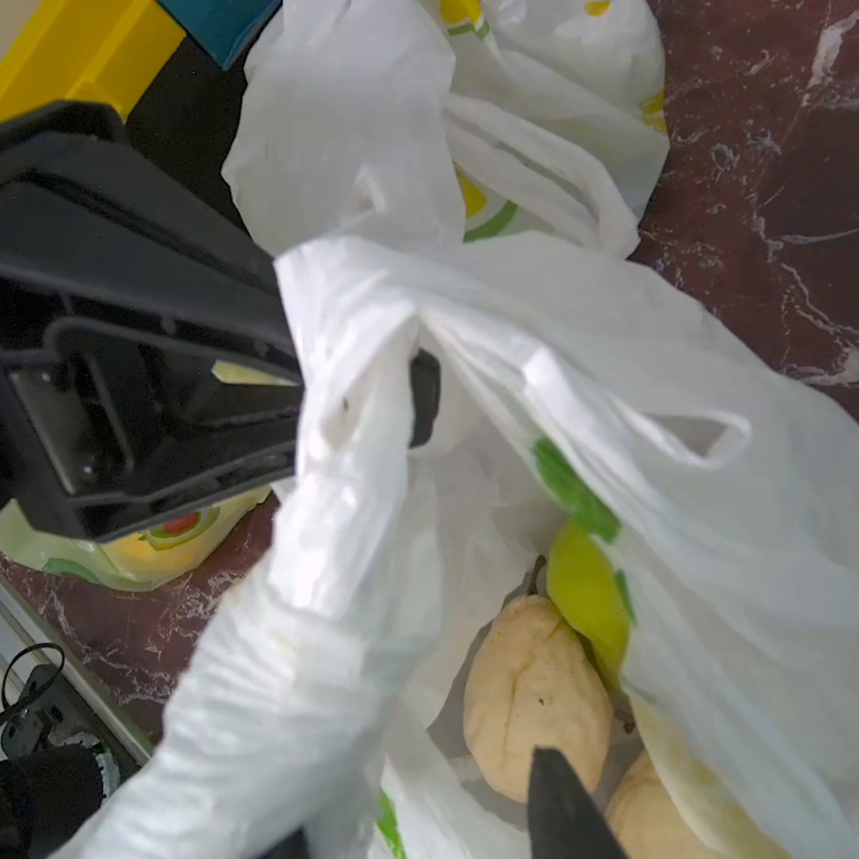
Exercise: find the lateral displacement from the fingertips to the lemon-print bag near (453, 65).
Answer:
1.2 cm right
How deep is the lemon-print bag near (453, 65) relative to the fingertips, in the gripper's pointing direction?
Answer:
approximately 21.0 cm
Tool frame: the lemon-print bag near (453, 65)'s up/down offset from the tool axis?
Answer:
10.7 cm up
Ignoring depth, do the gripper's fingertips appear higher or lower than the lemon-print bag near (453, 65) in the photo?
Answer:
lower
